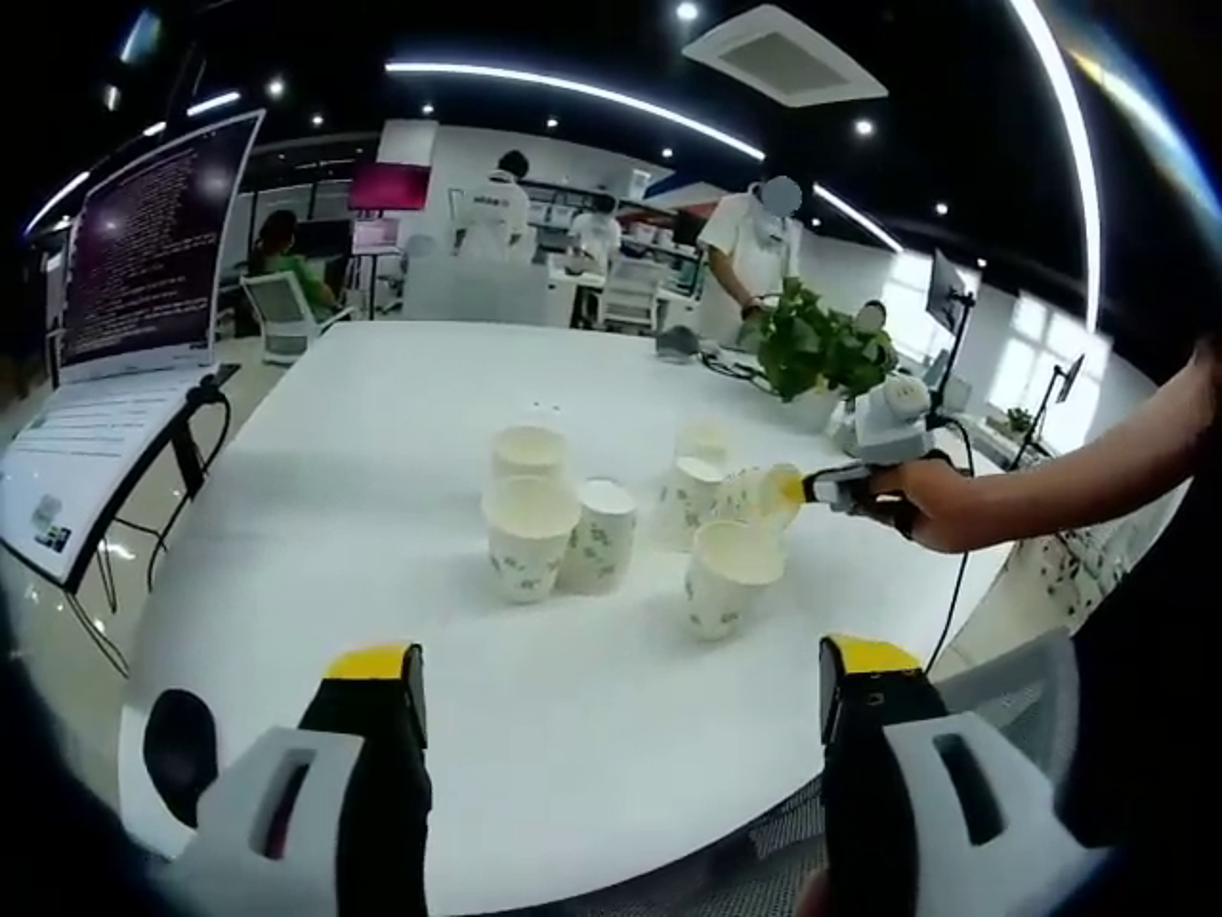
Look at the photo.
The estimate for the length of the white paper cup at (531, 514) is 9.8 centimetres.
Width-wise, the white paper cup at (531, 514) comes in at 5.7 centimetres.
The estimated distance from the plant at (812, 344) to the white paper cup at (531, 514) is 70.0 centimetres.
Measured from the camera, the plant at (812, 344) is 74.3 centimetres away.
